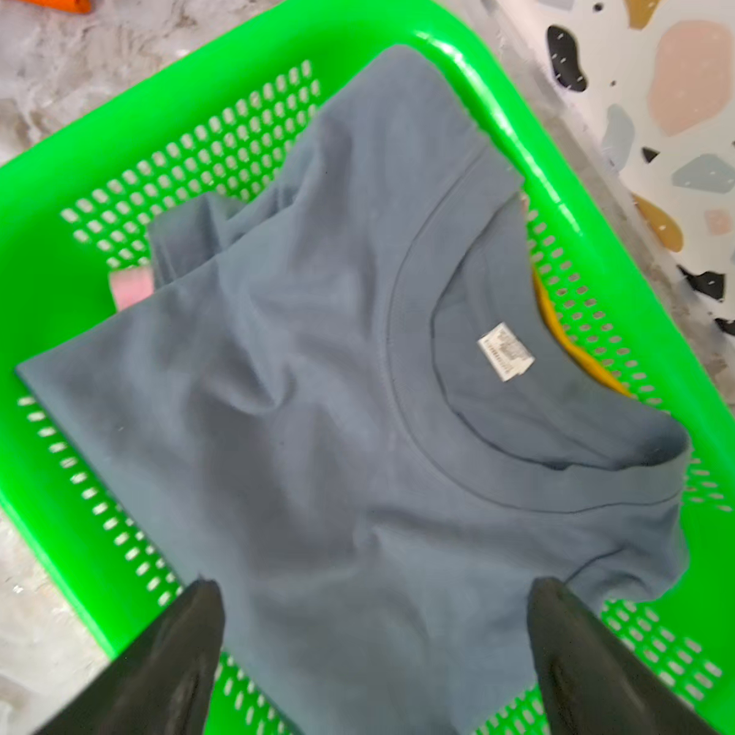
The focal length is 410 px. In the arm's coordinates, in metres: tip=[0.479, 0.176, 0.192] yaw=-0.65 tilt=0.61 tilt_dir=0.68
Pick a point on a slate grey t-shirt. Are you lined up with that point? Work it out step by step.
Slate grey t-shirt: at (290, 411)
Where the gripper would land, going straight down: (344, 507)
Offset right in the picture ≈ -0.027 m
Offset up in the picture ≈ 0.042 m
Picture right, in the arm's axes = (cos(yaw), sin(yaw)) = (cos(-0.65), sin(-0.65)) = (0.796, -0.605)
Picture up, in the arm's axes = (-sin(yaw), cos(yaw)) = (0.605, 0.796)
Move = offset right × picture right + offset up × picture up = -0.027 × (0.796, -0.605) + 0.042 × (0.605, 0.796) = (0.004, 0.050) m
Target = tip + move = (0.479, 0.176) + (0.004, 0.050) = (0.483, 0.226) m
Distance to move = √(0.004² + 0.050²) = 0.050 m
Lined up (within 0.02 m)? 0.050 ≥ 0.02, so no
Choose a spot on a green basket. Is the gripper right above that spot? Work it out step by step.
Green basket: at (204, 126)
Where the gripper would land, going straight down: (344, 507)
Offset right in the picture ≈ -0.067 m
Offset up in the picture ≈ 0.158 m
Picture right, in the arm's axes = (cos(yaw), sin(yaw)) = (cos(-0.65), sin(-0.65)) = (0.796, -0.605)
Picture up, in the arm's axes = (-sin(yaw), cos(yaw)) = (0.605, 0.796)
Move = offset right × picture right + offset up × picture up = -0.067 × (0.796, -0.605) + 0.158 × (0.605, 0.796) = (0.042, 0.166) m
Target = tip + move = (0.479, 0.176) + (0.042, 0.166) = (0.521, 0.342) m
Distance to move = √(0.042² + 0.166²) = 0.171 m
Lined up (within 0.02 m)? 0.171 ≥ 0.02, so no
